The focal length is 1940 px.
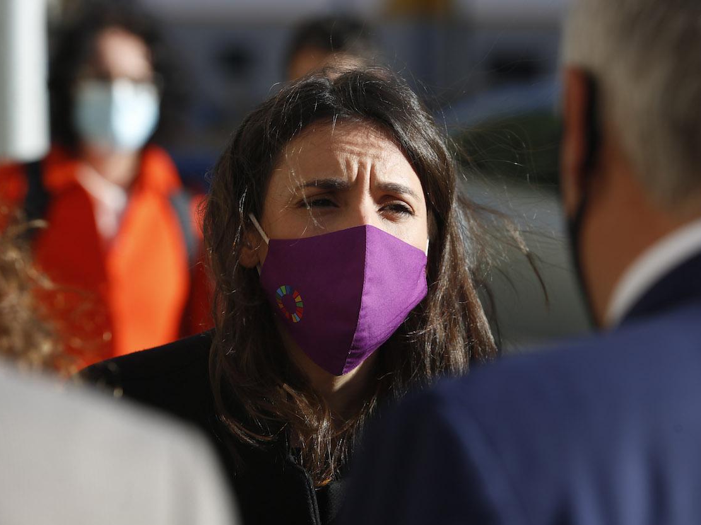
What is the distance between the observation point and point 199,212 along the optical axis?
17.9ft

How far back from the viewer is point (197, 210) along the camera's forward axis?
217 inches

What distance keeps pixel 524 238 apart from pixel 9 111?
4222mm

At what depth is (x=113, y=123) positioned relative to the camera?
771 cm

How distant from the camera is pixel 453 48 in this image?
116 feet

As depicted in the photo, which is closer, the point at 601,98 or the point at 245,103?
the point at 601,98

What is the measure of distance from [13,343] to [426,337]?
6.90ft

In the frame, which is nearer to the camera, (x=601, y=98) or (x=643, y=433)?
(x=643, y=433)

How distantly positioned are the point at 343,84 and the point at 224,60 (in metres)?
38.5

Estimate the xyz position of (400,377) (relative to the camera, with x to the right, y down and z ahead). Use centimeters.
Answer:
(12, 27, 448)

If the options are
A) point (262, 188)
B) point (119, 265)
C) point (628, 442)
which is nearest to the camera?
point (628, 442)

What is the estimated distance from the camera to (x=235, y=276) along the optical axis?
4.53 meters

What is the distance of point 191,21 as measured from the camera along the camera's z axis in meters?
42.2

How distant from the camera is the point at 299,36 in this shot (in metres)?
8.52

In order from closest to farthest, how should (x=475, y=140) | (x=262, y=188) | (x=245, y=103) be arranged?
(x=262, y=188) → (x=475, y=140) → (x=245, y=103)

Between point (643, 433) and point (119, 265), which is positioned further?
point (119, 265)

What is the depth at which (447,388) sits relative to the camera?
2056mm

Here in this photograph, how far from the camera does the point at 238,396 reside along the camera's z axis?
13.5 feet

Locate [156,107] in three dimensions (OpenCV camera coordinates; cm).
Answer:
(-82, -65, 813)

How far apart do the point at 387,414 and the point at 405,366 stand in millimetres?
2277

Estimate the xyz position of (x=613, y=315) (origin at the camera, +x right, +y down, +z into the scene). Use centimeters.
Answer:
(31, 6, 231)

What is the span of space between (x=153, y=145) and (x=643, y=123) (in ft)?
19.5

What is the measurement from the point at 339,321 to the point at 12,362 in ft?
5.94
